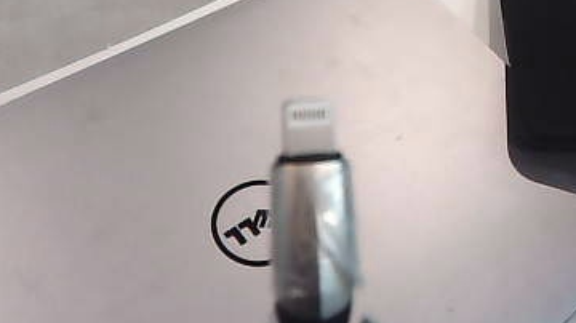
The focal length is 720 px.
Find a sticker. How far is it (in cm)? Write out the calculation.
Position in the image: (240, 219)
Endpoints: (240, 184), (240, 263)
Size in pixels = 263 − 184 = 79 px
Physical size ≈ 3.5 cm
Distance = focal length × physical size ÷ size in pixels = 720 × 3.5 ÷ 79 = 31.9 cm
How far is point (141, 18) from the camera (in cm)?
127.5
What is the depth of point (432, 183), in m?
0.342
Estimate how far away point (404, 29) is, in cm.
40.1
